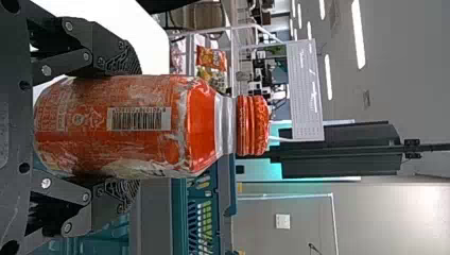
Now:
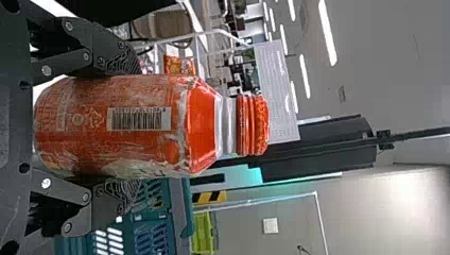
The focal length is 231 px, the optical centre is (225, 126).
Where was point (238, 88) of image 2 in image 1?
[258, 84]
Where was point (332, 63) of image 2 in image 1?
[360, 66]
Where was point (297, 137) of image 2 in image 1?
[322, 137]
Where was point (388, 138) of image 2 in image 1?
[417, 148]
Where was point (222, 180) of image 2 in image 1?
[241, 171]
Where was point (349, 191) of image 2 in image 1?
[366, 197]
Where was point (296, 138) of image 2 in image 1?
[320, 138]
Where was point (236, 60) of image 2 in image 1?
[258, 54]
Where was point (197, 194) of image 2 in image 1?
hidden
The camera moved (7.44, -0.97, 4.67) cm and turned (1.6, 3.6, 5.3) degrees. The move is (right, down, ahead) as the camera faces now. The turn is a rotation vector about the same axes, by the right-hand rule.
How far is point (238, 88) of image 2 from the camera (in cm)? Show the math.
Same point in image 1: (258, 84)
Lens distortion: small
With the camera's turn undone = (258, 84) rotated by (-1.6, -3.6, -5.3) degrees = (240, 89)
Disparity in x = 240 − 238 = 2 px, too small to triangulate
Estimated depth ≈ 903.7 cm
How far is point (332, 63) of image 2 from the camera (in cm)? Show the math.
Same point in image 1: (360, 66)
Lens distortion: small
With the camera's turn undone = (360, 66) rotated by (-1.6, -3.6, -5.3) degrees = (335, 64)
Disparity in x = 335 − 332 = 3 px, too small to triangulate
Estimated depth ≈ 413.6 cm
